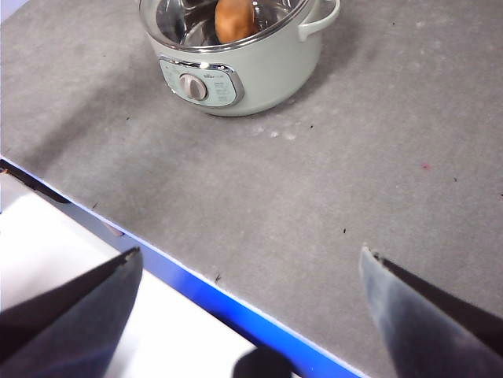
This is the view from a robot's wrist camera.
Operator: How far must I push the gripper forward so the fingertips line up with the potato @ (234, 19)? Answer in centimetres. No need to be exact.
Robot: Around 43 centimetres to go.
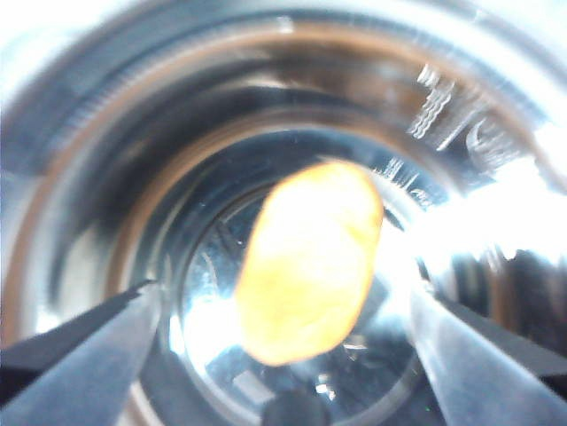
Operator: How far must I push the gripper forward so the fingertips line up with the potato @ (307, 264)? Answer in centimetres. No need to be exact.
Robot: Around 2 centimetres to go.
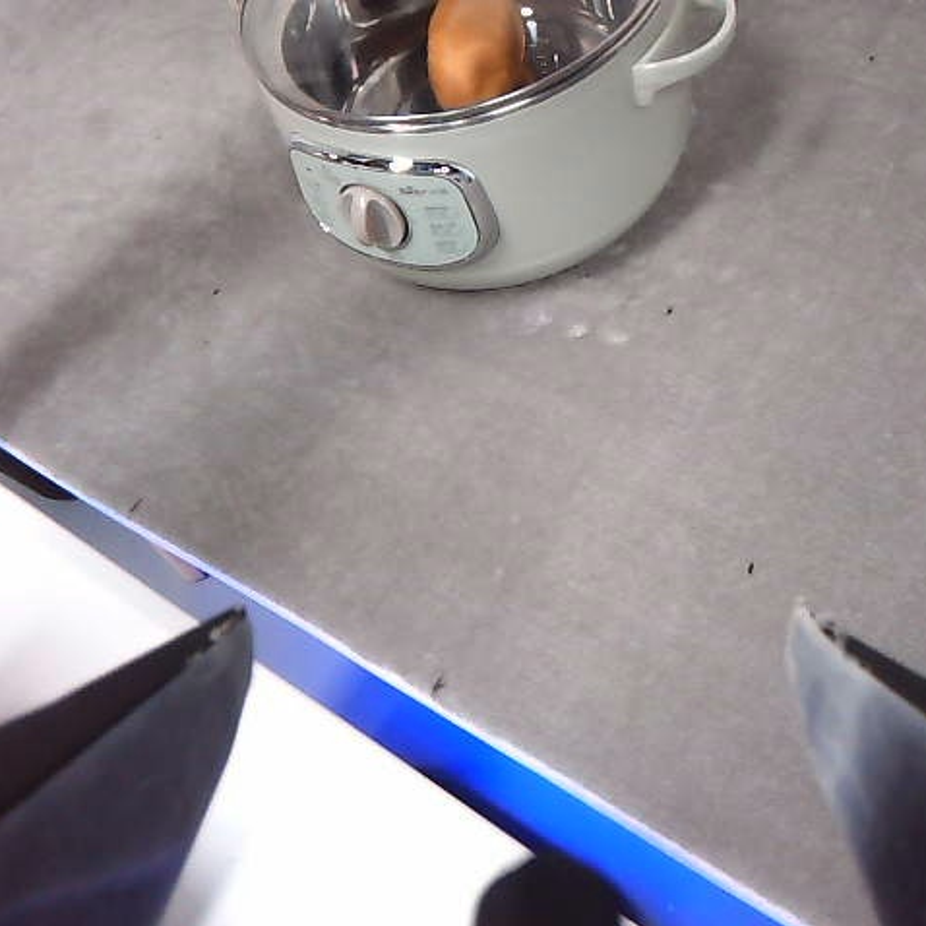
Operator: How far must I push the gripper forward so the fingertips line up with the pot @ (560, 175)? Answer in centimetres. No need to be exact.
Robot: Around 36 centimetres to go.
